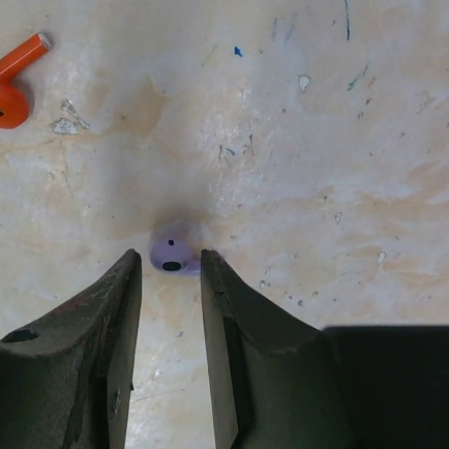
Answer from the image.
Which sits closer to the camera, the small lavender earbud near <173, 258> or the orange earbud near <0, 102>, in this frame?
Answer: the orange earbud
How far should the jaws open to grab the small lavender earbud near <173, 258>?
Answer: 1.6 cm
